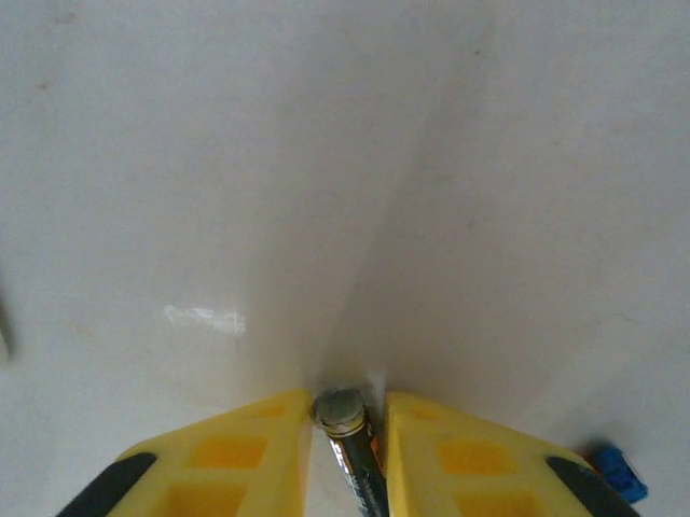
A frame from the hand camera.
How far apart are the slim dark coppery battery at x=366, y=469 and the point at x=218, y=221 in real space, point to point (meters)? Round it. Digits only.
0.06
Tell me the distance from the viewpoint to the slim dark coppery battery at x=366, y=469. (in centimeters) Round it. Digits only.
9
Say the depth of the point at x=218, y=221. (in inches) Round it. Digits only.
3
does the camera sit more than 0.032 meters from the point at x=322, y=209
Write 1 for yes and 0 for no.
1
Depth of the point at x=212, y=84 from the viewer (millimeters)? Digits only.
69
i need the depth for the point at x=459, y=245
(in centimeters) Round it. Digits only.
8
